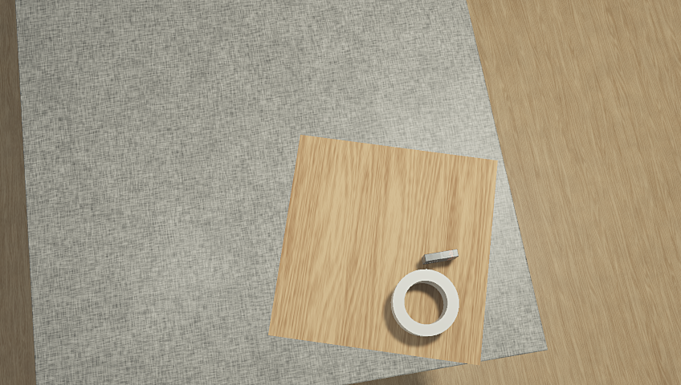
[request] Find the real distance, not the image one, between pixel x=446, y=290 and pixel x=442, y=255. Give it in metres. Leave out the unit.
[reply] 0.06
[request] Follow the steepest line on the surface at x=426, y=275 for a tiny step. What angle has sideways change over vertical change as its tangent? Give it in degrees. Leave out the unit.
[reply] 90
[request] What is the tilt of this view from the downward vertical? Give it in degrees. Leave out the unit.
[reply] 13
